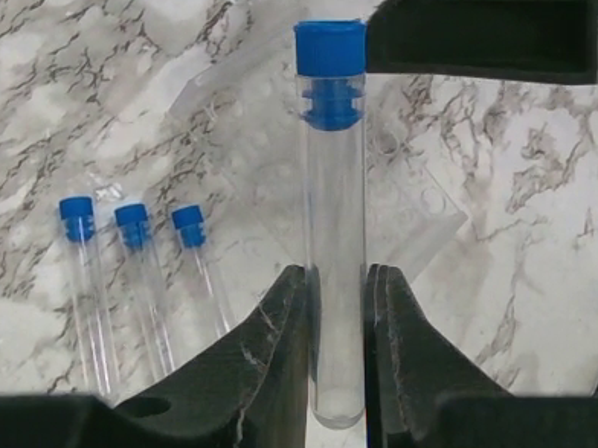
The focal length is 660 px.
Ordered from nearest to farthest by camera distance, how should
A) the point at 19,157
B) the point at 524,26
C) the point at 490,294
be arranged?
the point at 524,26 → the point at 19,157 → the point at 490,294

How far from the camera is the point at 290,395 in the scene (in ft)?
0.321

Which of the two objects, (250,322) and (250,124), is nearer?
(250,322)

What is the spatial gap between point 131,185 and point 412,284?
0.150 m

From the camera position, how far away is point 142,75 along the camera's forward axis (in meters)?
0.311

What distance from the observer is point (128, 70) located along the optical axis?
1.011ft

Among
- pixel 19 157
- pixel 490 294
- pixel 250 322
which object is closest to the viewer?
pixel 250 322

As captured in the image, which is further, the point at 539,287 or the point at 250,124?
the point at 539,287

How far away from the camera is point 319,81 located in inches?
4.63

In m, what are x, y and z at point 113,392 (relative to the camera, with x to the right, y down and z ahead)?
(-0.073, 0.067, 0.276)

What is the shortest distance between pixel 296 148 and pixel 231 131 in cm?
3.5

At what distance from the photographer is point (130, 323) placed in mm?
286

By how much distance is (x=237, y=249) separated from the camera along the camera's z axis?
31.1 cm

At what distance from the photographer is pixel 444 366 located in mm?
88

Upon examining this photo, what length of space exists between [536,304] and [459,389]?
0.326 meters

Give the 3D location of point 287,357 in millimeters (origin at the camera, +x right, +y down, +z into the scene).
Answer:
(-1, 19, 96)

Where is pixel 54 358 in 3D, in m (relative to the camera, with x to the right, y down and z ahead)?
(-0.094, 0.052, 0.271)

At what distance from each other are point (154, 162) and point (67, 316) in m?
0.075

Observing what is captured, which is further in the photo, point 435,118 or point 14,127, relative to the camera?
point 435,118

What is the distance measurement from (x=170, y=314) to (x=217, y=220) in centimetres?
4.8

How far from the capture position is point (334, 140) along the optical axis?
0.121 meters

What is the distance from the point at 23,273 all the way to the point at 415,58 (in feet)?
0.572

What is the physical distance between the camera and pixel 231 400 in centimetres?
7.8
